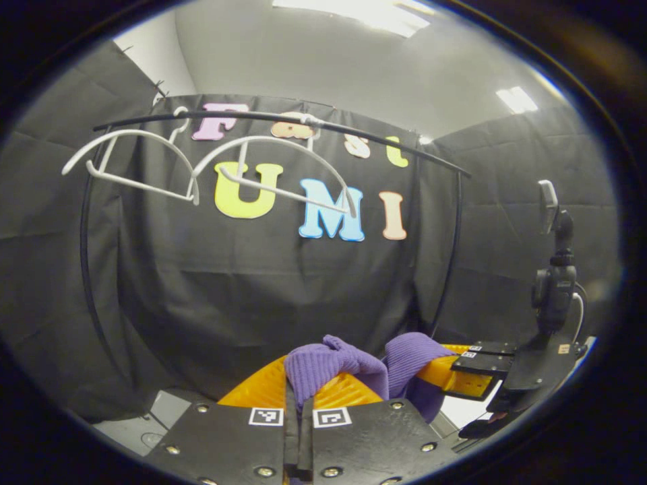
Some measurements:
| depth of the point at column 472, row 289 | 0.913 m |
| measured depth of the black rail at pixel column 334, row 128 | 0.384 m |
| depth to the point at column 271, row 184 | 1.003 m |
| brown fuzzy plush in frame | no |
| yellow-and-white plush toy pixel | not visible |
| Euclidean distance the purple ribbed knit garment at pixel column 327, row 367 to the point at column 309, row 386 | 0.019 m |
